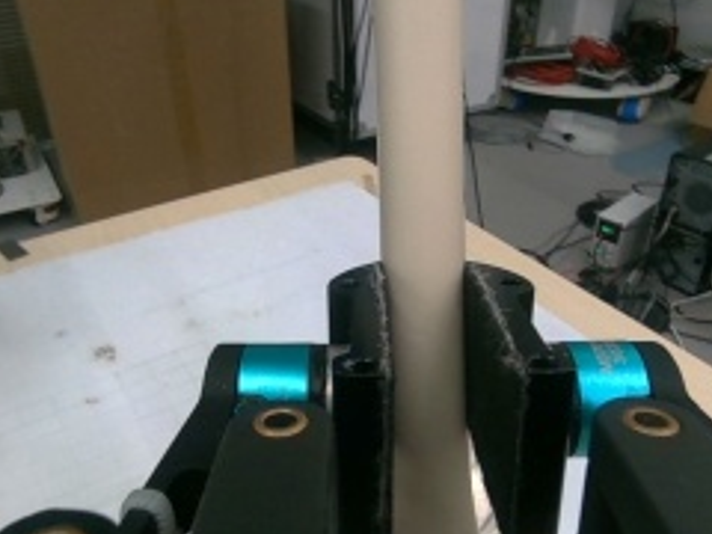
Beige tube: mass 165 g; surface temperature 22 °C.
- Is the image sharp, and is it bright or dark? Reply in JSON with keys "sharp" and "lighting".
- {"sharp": false, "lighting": "bright"}
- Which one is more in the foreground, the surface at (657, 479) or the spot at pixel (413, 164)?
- The nearer one is the surface at (657, 479).
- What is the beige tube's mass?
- The beige tube's mass is 165 g.
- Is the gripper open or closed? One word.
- Closed
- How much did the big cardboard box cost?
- Can't tell from the photo.
